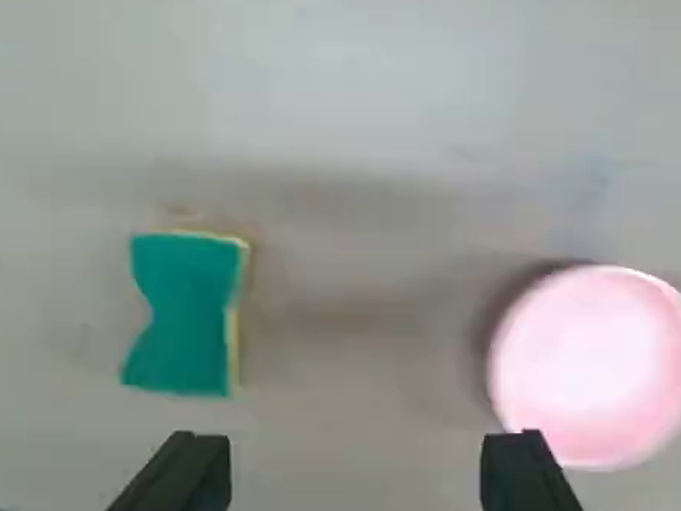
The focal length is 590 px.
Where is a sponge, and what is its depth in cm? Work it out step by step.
Pixel: (190, 273)
Edge pixels: (181, 394), (191, 233)
Size in pixels = √((191 − 181)² + (394 − 233)²) = 161 px
Real size ≈ 10.7 cm
Depth = focal length × real size / size in pixels = 590 × 10.7 / 161 = 39.2 cm
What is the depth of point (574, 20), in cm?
37.7
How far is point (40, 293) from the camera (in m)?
0.39
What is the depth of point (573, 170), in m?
0.40
